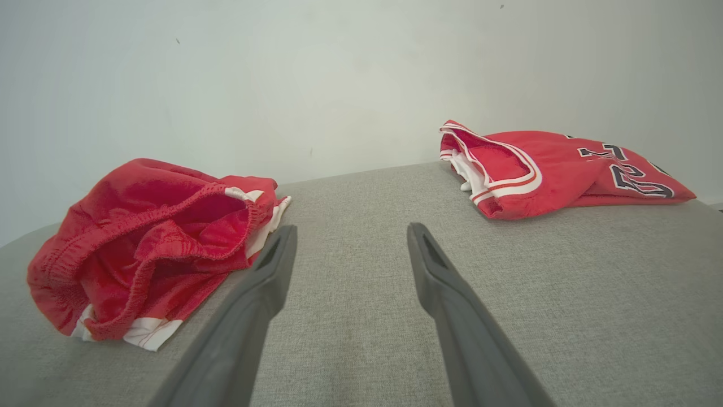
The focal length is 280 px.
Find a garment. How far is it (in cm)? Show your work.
Pixel: (169, 226)
Endpoints: (99, 181), (204, 298)
Span in pixels = sqrt((204 - 99)^2 + (298 - 181)^2) = 157 px
Real span: about 12.0 cm
Depth = focal length * real span / span in pixels = 280 * 12.0 / 157 = 21.4 cm
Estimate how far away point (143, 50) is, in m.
0.499
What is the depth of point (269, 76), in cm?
52.1
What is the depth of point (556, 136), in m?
0.336
